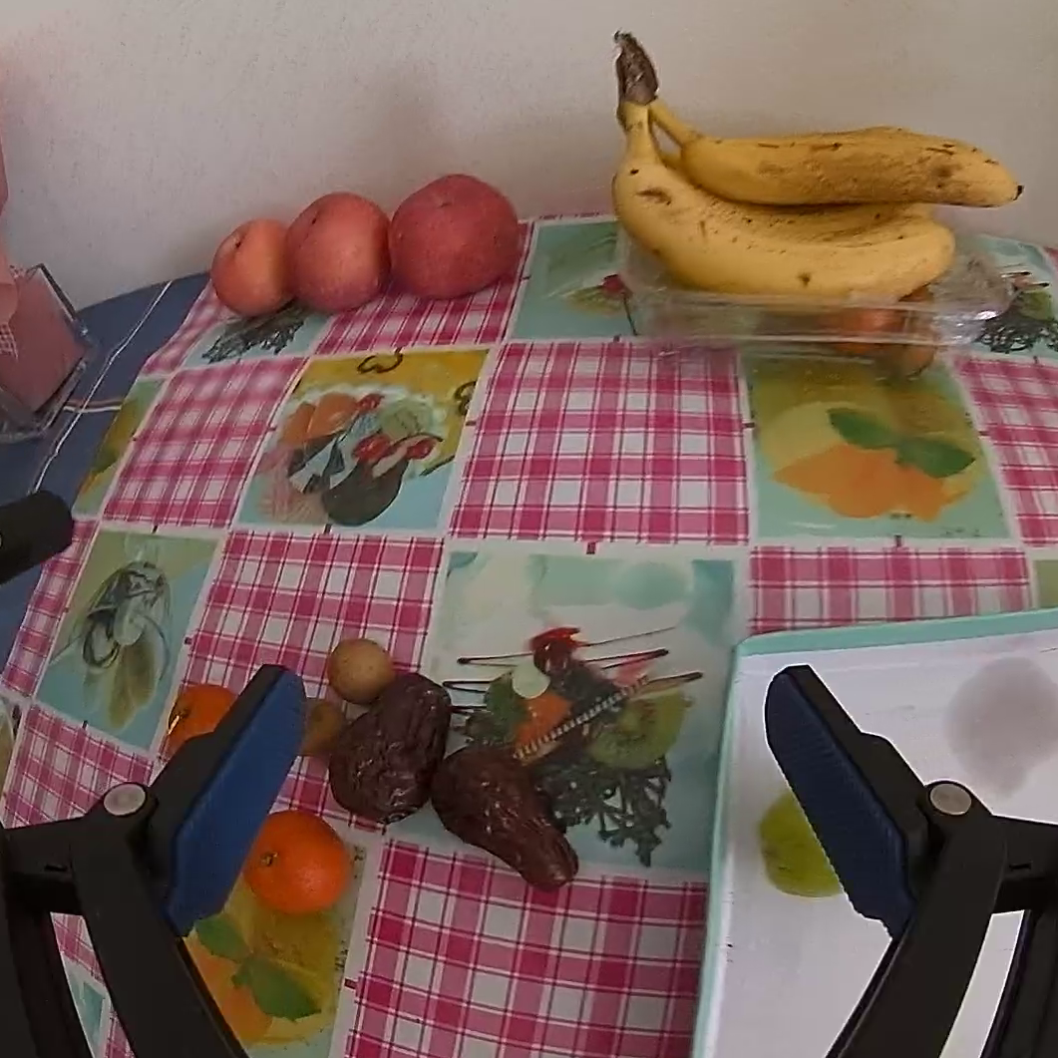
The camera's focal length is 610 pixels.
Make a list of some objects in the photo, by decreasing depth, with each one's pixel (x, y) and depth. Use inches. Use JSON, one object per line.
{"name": "red peach", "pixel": [250, 271], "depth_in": 14.2}
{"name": "red peach", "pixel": [336, 247], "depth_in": 13.1}
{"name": "red peach", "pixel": [455, 235], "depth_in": 12.3}
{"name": "yellow banana", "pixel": [711, 242], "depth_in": 8.9}
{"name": "clear plastic container", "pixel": [903, 334], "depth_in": 8.5}
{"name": "yellow banana", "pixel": [874, 164], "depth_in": 8.4}
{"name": "small brown longan", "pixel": [358, 670], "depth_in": 8.2}
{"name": "green fruit", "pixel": [646, 729], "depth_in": 7.8}
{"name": "dried red date", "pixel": [383, 765], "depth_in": 7.1}
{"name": "dried red date", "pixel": [487, 798], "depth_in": 6.7}
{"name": "green fruit", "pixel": [796, 863], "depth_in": 5.3}

